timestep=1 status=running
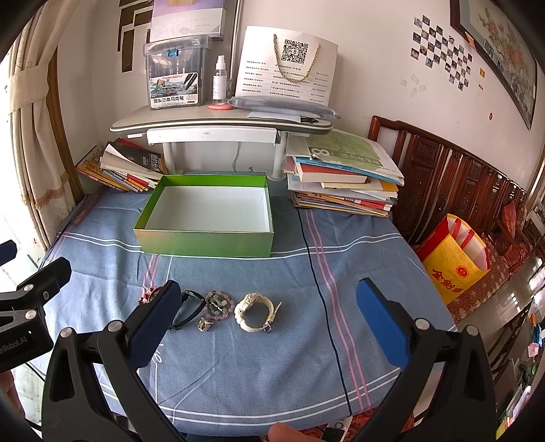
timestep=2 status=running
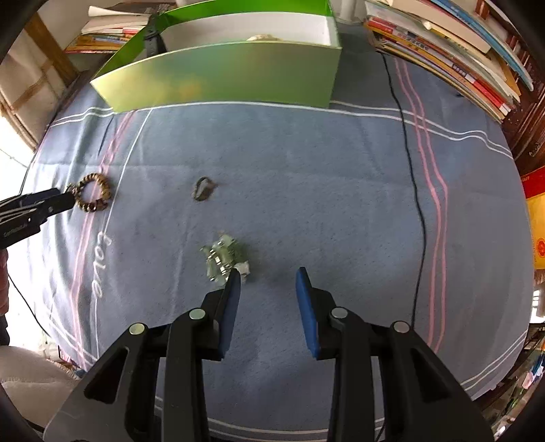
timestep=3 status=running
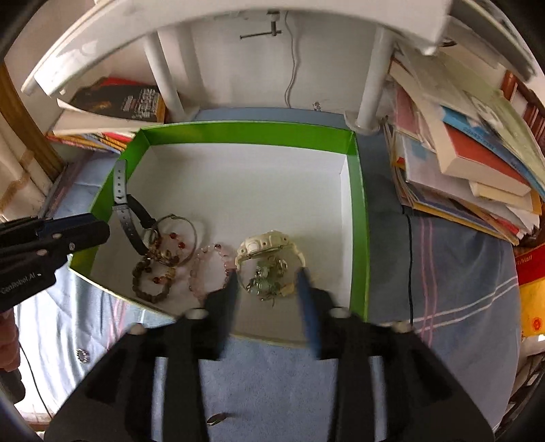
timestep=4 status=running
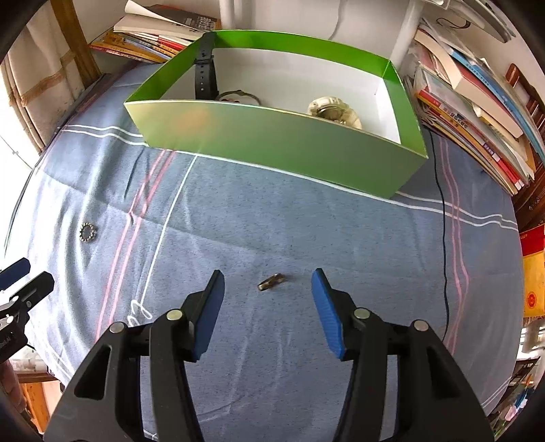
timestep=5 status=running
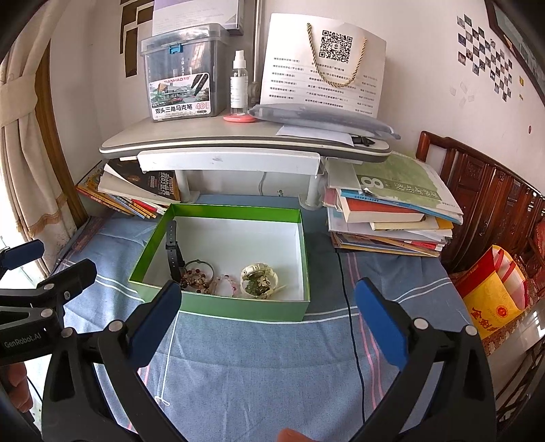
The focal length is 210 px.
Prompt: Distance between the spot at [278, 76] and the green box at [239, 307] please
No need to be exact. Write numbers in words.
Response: thirty-nine centimetres

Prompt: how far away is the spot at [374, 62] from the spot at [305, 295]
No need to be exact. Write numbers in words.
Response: forty-three centimetres

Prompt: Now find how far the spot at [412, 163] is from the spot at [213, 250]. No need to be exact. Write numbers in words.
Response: fifty centimetres

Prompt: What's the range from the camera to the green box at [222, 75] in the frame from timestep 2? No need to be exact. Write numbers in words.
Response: fifteen centimetres

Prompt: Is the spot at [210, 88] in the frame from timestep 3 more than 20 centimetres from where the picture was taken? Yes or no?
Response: yes

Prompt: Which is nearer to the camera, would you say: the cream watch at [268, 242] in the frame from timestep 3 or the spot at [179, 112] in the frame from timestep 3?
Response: the cream watch at [268, 242] in the frame from timestep 3

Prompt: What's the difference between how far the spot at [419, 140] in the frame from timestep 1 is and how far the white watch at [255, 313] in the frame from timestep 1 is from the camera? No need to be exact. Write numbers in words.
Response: thirty-two centimetres

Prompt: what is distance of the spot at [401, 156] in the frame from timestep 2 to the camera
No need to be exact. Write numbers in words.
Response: sixteen centimetres

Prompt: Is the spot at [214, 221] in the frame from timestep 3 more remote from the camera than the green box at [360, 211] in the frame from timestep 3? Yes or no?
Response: yes

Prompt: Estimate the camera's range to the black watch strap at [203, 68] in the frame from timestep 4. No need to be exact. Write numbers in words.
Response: eighteen centimetres

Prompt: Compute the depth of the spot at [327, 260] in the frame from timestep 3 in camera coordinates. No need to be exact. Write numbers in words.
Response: twenty-one centimetres

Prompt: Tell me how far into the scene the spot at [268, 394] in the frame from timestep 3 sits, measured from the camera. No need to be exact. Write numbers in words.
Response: fifteen centimetres

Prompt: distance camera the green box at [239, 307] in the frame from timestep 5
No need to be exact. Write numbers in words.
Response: twenty-eight centimetres

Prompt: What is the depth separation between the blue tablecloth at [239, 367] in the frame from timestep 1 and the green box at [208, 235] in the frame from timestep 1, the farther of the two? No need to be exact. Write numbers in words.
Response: eleven centimetres

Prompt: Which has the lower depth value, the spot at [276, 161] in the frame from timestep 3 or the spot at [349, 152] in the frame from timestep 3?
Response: the spot at [349, 152] in the frame from timestep 3

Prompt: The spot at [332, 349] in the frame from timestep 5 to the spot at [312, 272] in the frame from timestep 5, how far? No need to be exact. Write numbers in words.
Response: fifteen centimetres

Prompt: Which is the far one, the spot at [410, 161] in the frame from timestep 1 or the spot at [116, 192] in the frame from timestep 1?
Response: the spot at [410, 161] in the frame from timestep 1

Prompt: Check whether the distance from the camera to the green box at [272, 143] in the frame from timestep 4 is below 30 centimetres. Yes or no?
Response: yes

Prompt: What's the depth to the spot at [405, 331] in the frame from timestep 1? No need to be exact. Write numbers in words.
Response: six centimetres

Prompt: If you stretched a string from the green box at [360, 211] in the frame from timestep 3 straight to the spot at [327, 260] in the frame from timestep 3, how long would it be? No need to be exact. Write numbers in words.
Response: seven centimetres

